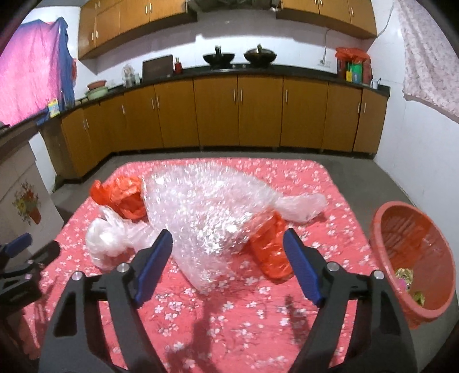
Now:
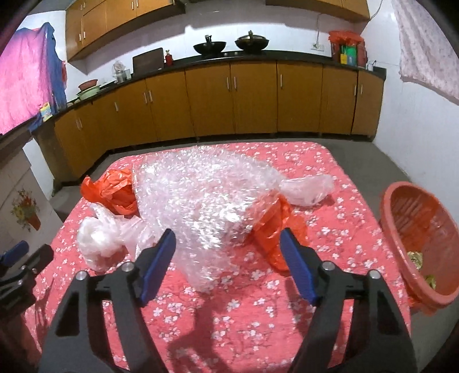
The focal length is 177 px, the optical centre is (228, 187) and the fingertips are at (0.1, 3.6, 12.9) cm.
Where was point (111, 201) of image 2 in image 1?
[119, 206]
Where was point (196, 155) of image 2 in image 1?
[202, 170]
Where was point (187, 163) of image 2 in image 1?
[194, 177]
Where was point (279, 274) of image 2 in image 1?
[271, 281]
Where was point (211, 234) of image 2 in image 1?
[213, 242]
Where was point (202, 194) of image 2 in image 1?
[207, 207]
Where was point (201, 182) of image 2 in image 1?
[207, 197]
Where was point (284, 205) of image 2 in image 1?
[279, 220]
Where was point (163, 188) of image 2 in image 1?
[172, 199]
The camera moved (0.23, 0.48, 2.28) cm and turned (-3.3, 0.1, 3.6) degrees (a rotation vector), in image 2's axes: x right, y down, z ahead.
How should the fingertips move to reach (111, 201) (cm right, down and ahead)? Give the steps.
Match in image 1: (119, 206)
Lens distortion: too large to triangulate
Depth by eye ~ 21.7 cm
Right of the camera ~ -17.1 cm
Down from the camera ~ 2.1 cm
Offset = (right, down, depth) - fingertips = (-17.1, 2.1, 21.7) - (0.1, 3.6, 12.9) = (-17.2, -1.5, 8.8) cm
Between the fingers? no
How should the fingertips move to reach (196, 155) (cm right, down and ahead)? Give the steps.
Match in image 1: (202, 170)
Lens distortion: small
Without the rotation = (202, 170) rotated by (3.3, -0.1, -3.6) degrees = (200, 161)
Shift in y = 161 - 155 = 6 px, too small to triangulate
Depth by eye ~ 18.9 cm
Right of the camera = (x - centre x) * depth / focal length = (196 - 228) * 18.9 / 177 = -3.4 cm
Down from the camera = (y - centre y) * depth / focal length = (155 - 187) * 18.9 / 177 = -3.4 cm
Offset = (right, down, depth) - fingertips = (-3.4, -3.4, 18.9) - (0.1, 3.6, 12.9) = (-3.5, -7.0, 6.0) cm
Between the fingers? no
